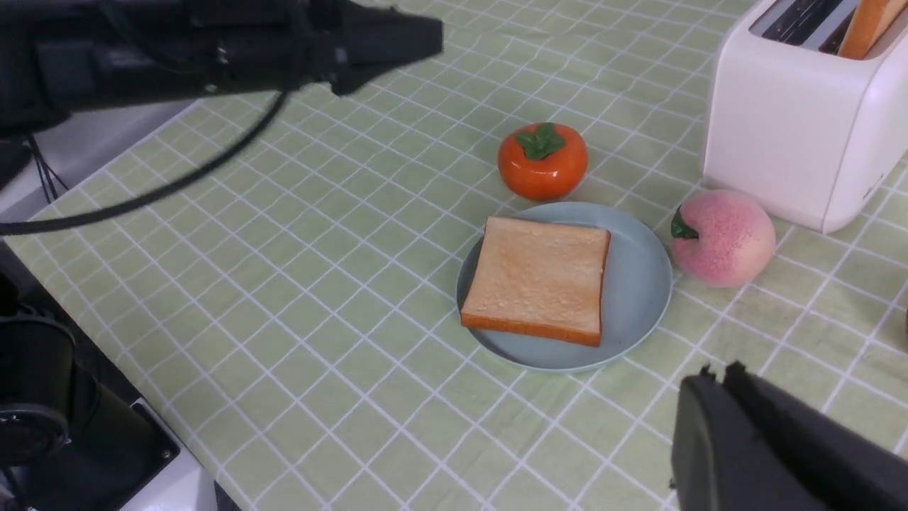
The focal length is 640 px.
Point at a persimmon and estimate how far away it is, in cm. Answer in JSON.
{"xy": [543, 158], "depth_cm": 61.5}
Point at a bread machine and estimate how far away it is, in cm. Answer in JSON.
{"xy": [805, 140], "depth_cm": 48.2}
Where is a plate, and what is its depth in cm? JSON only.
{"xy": [638, 265], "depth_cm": 56.9}
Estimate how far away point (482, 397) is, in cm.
52.6
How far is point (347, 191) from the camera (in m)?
0.746
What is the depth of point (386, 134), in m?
0.803
